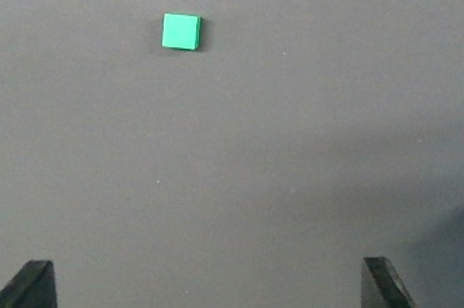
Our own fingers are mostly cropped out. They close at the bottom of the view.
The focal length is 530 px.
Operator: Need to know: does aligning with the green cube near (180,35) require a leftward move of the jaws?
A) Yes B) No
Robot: A)
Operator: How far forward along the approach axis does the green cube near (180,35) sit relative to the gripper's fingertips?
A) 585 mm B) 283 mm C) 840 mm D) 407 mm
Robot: D)
